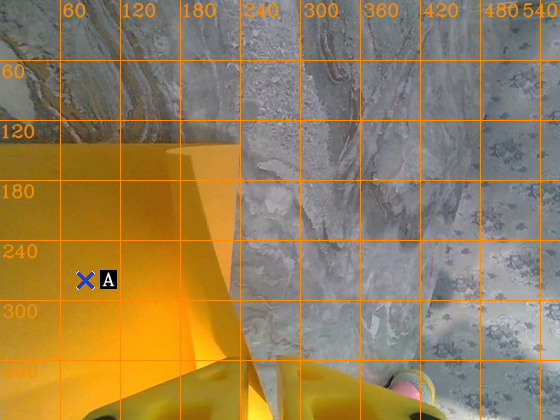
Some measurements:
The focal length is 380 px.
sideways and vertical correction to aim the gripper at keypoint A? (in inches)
left 2.2 / up 0.2

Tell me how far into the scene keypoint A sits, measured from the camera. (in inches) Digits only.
4.7

